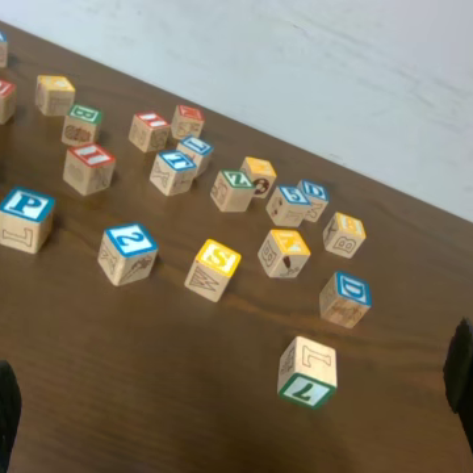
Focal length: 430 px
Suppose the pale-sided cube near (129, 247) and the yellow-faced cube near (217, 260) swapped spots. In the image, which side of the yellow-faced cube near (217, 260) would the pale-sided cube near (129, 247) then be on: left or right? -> right
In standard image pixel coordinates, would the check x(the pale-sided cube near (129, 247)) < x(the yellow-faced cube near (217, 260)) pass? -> yes
